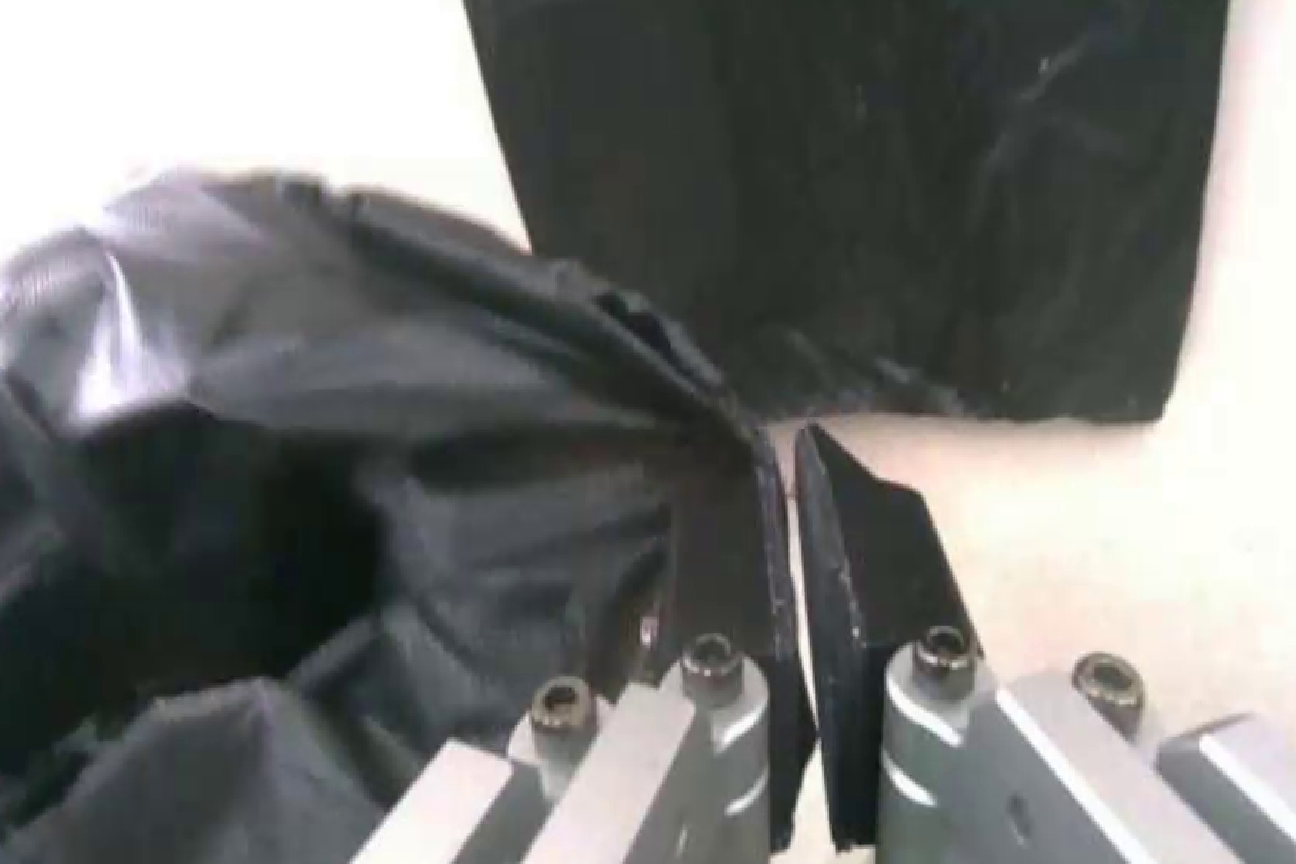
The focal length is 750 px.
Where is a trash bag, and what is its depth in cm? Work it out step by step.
Pixel: (895, 147)
Edges: (509, 165), (1207, 165)
Apparent size = 1207 − 509 = 698 px
True size ≈ 30.2 cm
Distance = focal length × true size ÷ apparent size = 750 × 30.2 ÷ 698 = 32.4 cm
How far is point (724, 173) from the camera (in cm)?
34.2
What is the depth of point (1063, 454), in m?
0.372
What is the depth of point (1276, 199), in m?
0.280
